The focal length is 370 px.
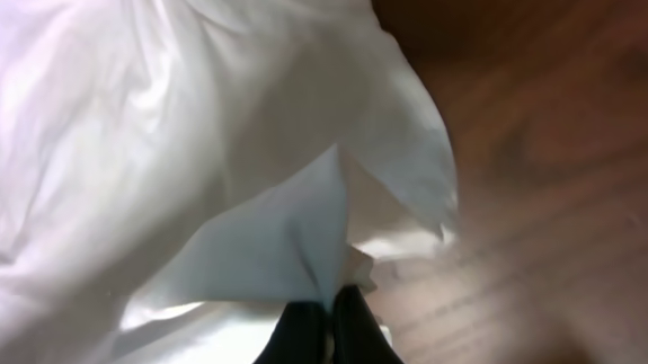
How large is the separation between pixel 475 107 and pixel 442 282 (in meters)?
0.104

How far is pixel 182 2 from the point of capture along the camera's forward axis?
0.217 m

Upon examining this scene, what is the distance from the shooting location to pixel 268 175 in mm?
234

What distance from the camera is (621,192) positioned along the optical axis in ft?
0.616

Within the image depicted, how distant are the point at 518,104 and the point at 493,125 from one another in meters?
0.017

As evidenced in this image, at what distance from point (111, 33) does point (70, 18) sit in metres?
0.033

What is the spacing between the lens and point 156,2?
0.220m

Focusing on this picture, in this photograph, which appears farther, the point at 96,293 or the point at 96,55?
the point at 96,293

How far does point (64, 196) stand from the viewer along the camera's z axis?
11.19 inches

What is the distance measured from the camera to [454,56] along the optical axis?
0.642ft

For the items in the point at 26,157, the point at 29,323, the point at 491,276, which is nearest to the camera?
the point at 491,276

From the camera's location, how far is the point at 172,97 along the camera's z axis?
0.232 m

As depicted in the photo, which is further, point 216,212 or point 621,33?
point 216,212

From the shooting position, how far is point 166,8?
0.220 m

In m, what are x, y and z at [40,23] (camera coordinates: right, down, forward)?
(-0.201, -0.112, 0.253)

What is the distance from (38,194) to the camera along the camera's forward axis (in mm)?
292

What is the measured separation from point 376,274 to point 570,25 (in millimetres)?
171

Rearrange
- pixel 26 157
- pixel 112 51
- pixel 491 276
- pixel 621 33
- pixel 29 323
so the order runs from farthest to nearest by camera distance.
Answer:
pixel 29 323 → pixel 26 157 → pixel 112 51 → pixel 491 276 → pixel 621 33

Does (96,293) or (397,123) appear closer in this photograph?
(397,123)

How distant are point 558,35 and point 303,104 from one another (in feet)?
0.456

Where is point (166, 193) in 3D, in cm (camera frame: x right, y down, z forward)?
(-11.1, 0.8, 25.7)

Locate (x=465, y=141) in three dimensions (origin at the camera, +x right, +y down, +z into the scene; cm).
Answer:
(7.9, -2.3, 20.2)

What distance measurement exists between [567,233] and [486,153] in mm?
61
